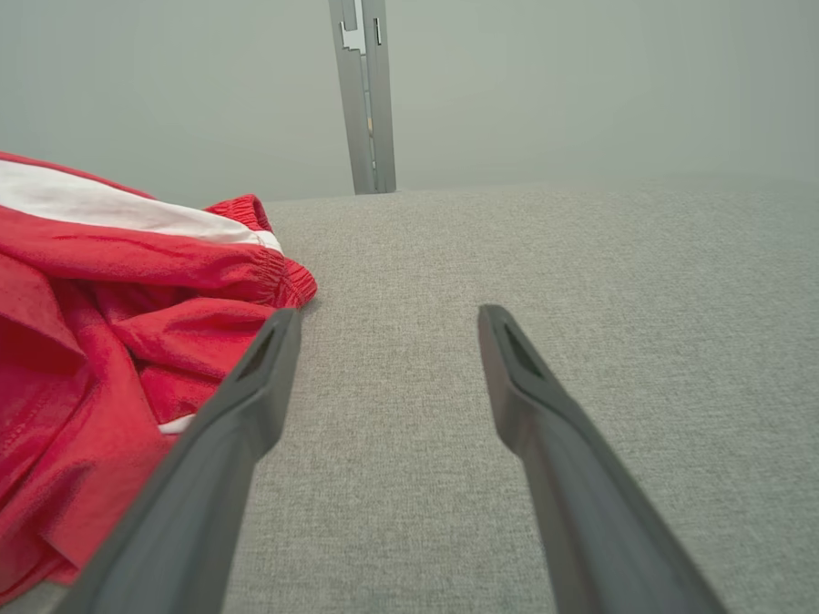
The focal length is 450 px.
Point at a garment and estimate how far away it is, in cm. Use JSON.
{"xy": [66, 337], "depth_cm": 17.9}
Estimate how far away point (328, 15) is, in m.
0.639
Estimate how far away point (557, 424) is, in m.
0.075
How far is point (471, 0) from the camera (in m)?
0.625
